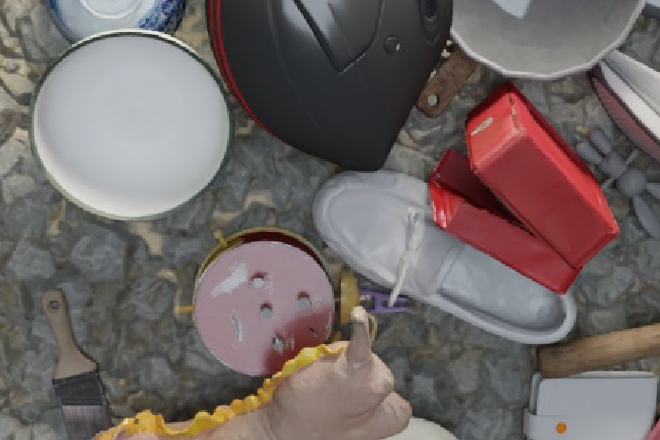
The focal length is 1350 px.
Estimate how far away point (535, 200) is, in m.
1.037
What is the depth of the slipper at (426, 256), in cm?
114.3
